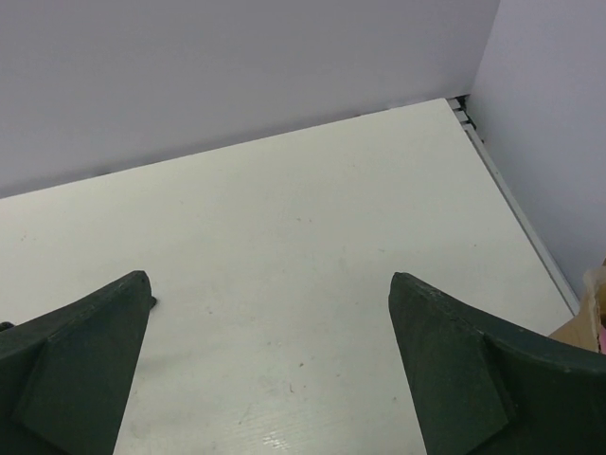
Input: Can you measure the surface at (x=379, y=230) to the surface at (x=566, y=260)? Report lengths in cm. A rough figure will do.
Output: around 23 cm
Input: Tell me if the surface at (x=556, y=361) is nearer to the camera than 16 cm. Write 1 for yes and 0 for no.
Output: 1
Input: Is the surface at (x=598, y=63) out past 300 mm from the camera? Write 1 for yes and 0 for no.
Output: 1
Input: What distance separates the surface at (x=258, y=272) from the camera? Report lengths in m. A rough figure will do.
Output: around 0.54 m
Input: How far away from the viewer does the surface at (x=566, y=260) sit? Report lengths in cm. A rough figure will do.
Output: around 53 cm
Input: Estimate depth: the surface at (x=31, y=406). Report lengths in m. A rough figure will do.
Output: around 0.07 m
